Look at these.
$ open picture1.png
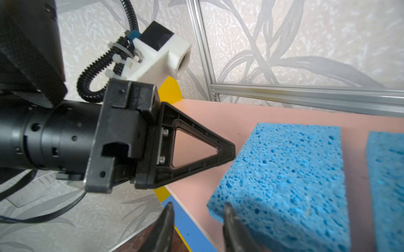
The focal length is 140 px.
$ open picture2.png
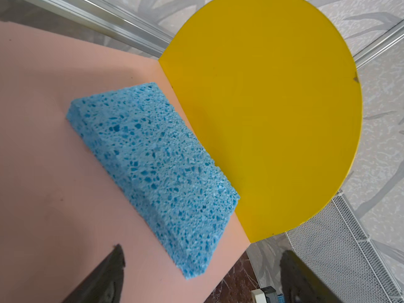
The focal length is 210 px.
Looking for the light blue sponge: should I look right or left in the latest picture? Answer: left
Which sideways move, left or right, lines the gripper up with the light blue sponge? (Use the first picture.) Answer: right
